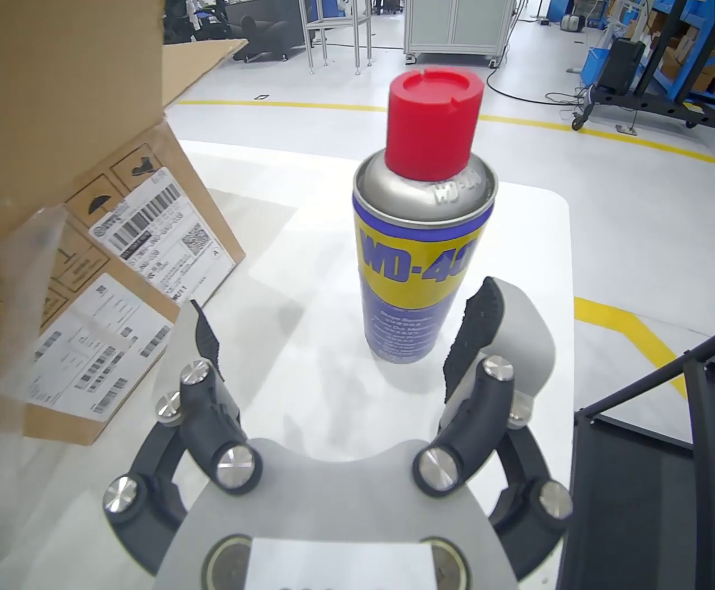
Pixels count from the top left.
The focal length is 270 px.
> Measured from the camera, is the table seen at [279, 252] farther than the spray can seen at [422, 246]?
Yes.
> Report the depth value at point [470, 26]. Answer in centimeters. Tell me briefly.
232.8 cm from the camera.
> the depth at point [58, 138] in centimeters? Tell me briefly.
About 12.7 cm.
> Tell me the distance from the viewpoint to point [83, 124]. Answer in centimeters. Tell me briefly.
I'd say 13.5 cm.
